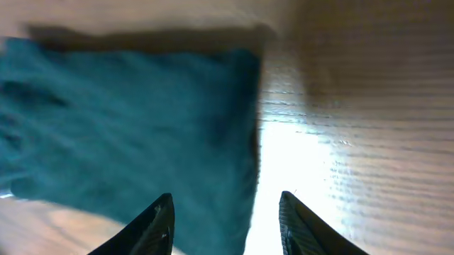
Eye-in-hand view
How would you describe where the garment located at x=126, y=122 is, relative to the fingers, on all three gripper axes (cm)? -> 6.8 left / 0.8 up / 7.2 forward
